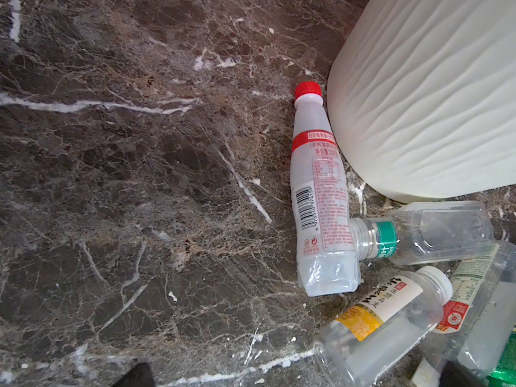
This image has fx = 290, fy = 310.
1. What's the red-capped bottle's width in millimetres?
50
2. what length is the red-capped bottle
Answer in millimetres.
202
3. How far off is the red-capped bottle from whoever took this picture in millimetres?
256
